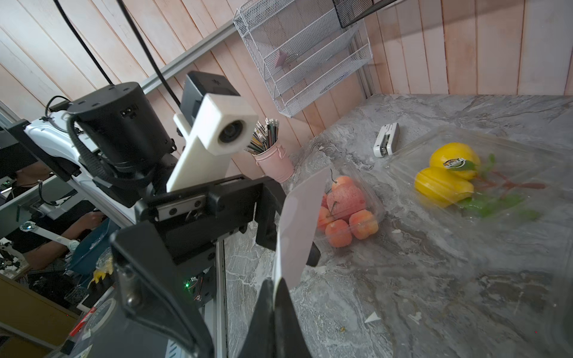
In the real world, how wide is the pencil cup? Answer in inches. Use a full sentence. The pencil cup has a width of 3.4 inches.
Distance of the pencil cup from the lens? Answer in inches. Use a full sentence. Along the camera's viewing axis, the pencil cup is 23.9 inches out.
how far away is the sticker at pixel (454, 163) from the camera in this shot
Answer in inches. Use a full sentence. The depth at the sticker at pixel (454, 163) is 11.2 inches.
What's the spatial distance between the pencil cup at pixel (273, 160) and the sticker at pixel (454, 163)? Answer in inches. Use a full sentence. The estimated distance from the sticker at pixel (454, 163) to the pencil cup at pixel (273, 160) is 16.4 inches.
